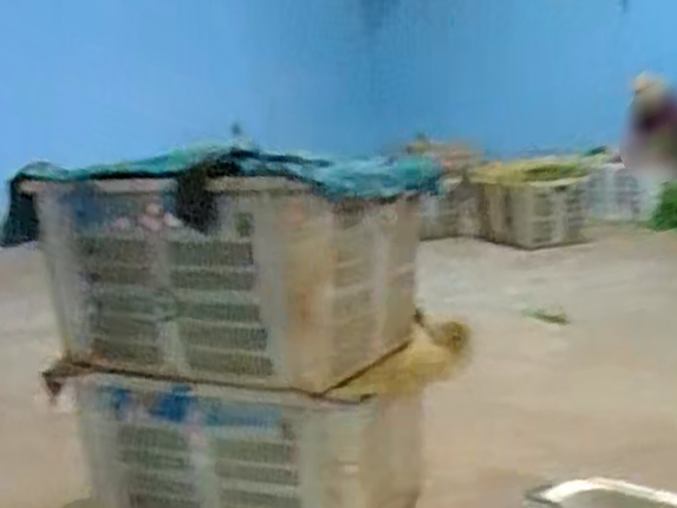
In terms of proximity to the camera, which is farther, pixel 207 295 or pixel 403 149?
pixel 403 149

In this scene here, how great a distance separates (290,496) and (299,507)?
2.9cm

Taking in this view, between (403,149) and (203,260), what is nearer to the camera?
(203,260)

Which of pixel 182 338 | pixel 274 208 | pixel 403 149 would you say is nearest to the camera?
pixel 274 208

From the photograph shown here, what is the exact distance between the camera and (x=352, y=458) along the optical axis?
57.04 inches

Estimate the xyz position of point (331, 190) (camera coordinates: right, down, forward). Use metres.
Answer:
(-0.012, -0.106, 1.361)

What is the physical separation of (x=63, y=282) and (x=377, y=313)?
65.5 cm

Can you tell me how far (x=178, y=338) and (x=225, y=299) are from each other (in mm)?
137

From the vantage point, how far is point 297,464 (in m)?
1.50

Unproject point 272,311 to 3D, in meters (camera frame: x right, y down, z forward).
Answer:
(-0.116, 0.101, 1.426)

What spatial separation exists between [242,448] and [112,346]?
339 millimetres

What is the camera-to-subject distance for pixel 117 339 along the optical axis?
1.62m

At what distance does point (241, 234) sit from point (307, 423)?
358mm

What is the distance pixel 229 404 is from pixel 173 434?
0.16m

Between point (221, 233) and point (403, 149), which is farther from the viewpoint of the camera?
point (403, 149)

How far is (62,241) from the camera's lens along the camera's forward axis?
165.8cm

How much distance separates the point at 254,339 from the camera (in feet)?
4.75

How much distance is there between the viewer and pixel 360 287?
1462 millimetres

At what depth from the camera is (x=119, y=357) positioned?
5.333ft

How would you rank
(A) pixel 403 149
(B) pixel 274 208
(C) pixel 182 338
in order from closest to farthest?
(B) pixel 274 208
(C) pixel 182 338
(A) pixel 403 149

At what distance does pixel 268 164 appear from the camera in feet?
4.51

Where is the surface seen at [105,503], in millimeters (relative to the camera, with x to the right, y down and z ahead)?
(-488, 525, 1727)

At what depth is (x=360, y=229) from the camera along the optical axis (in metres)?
1.46
